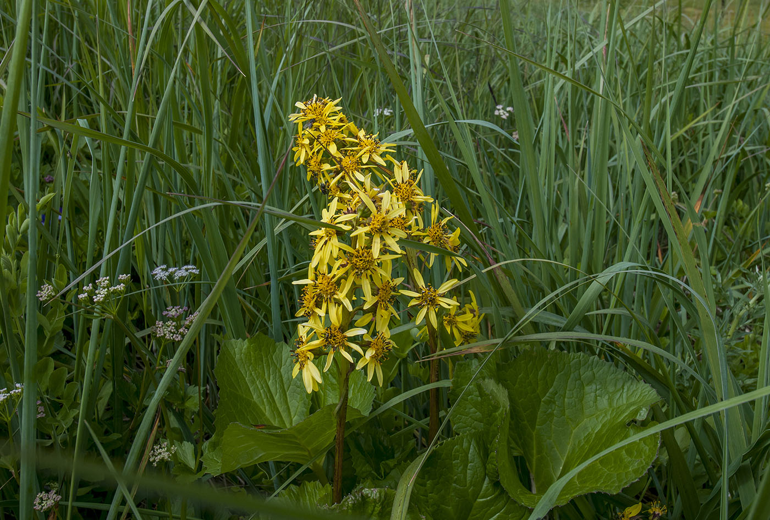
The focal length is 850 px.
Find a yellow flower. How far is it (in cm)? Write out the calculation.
Pixel: (329, 235)
Edge pixels: (319, 266), (337, 198)
Size in pixels = √((337 − 319)² + (266 − 198)²) = 70 px
Actual size ≈ 4.3 cm
Distance = focal length × actual size ÷ size in pixels = 850 × 4.3 ÷ 70 = 52.2 cm
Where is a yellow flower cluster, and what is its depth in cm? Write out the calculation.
Pixel: (366, 248)
Edge pixels: (338, 100), (382, 382)
Size in pixels = √((382 − 338)² + (382 − 100)²) = 285 px
Actual size ≈ 17.9 cm
Distance = focal length × actual size ÷ size in pixels = 850 × 17.9 ÷ 285 = 53.4 cm
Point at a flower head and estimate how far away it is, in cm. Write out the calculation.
Pixel: (382, 223)
Edge pixels: (379, 255), (383, 193)
Size in pixels = √((383 − 379)² + (255 − 193)²) = 62 px
Actual size ≈ 3.7 cm
Distance = focal length × actual size ÷ size in pixels = 850 × 3.7 ÷ 62 = 50.7 cm
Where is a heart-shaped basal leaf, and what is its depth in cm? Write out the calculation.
Pixel: (560, 421)
Edge pixels: (452, 392), (656, 448)
Size in pixels = √((656 − 452)² + (448 − 392)²) = 212 px
Actual size ≈ 14.1 cm
Distance = focal length × actual size ÷ size in pixels = 850 × 14.1 ÷ 212 = 56.5 cm
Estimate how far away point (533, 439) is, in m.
0.57
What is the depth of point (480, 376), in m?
0.57
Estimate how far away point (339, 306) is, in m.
0.52
